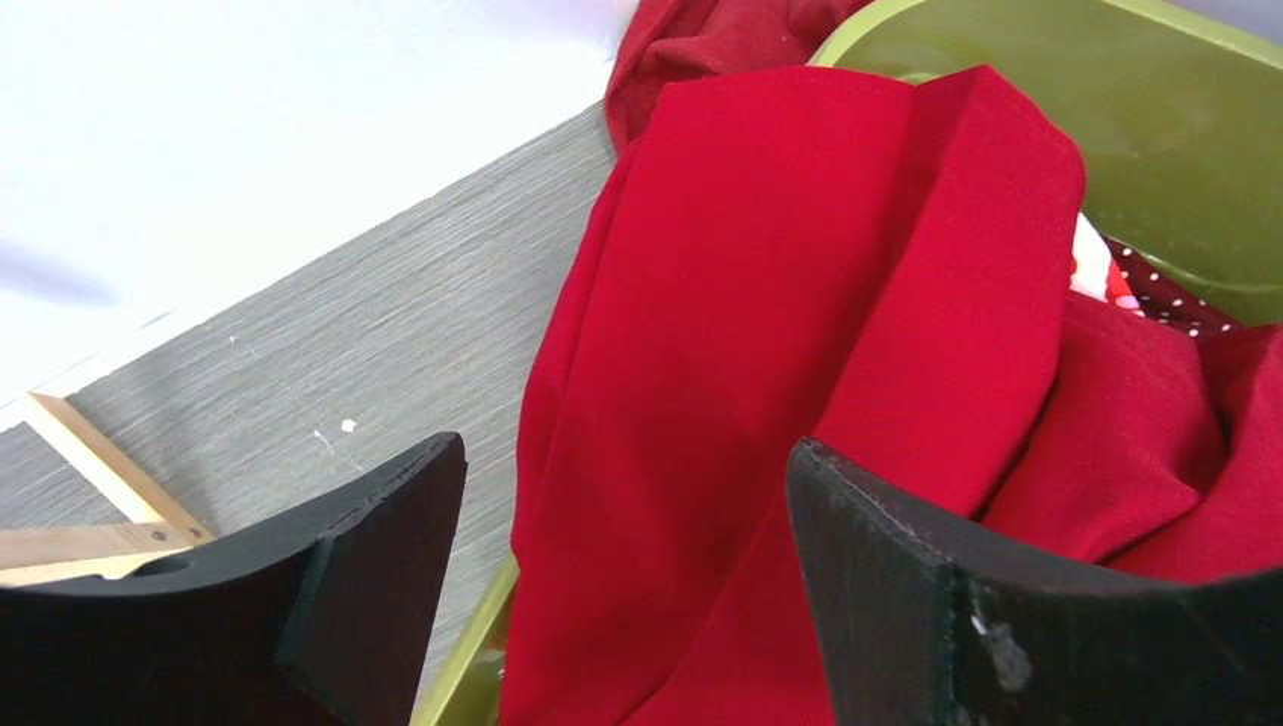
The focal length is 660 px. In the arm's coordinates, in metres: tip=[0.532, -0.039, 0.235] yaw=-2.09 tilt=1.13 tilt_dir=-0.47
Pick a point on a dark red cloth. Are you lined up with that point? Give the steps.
Dark red cloth: pixel (817, 291)
Spot straight below the gripper: (630, 461)
Offset right in the image ≈ 0.051 m
Offset up in the image ≈ 0.046 m
Image right, in the arm's axes = (cos(yaw), sin(yaw)) = (cos(-2.09), sin(-2.09)) = (-0.496, -0.868)
Image up, in the arm's axes = (-sin(yaw), cos(yaw)) = (0.868, -0.496)
Move = offset right × image right + offset up × image up = 0.051 × (-0.496, -0.868) + 0.046 × (0.868, -0.496) = (0.015, -0.067) m
New position = tip + move = (0.532, -0.039) + (0.015, -0.067) = (0.547, -0.106) m
Distance to move = √(0.015² + (-0.067)²) = 0.069 m
Lined up (within 0.02 m)? 0.069 ≥ 0.02, so no
